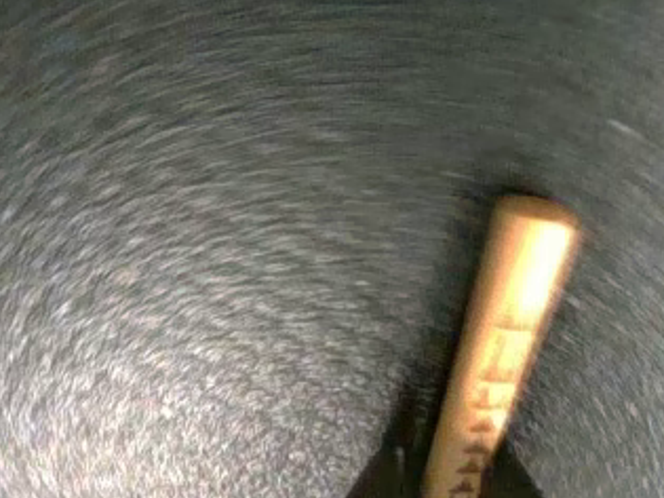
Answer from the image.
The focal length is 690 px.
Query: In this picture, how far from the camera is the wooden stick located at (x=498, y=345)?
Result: 73 millimetres.
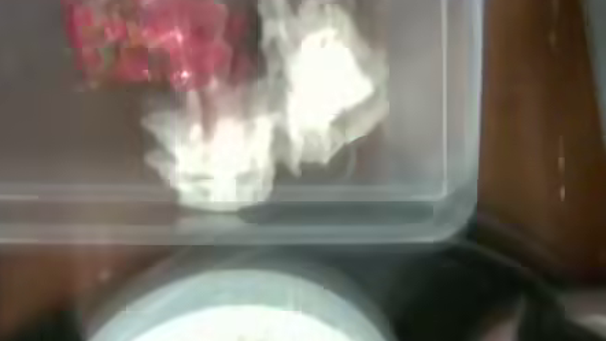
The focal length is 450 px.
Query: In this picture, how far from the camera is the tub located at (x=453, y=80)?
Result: 272 millimetres.
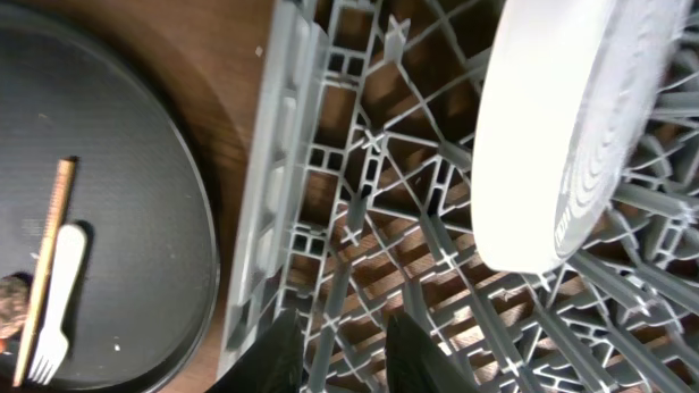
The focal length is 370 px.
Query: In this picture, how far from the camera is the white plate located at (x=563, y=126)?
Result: 108 millimetres.
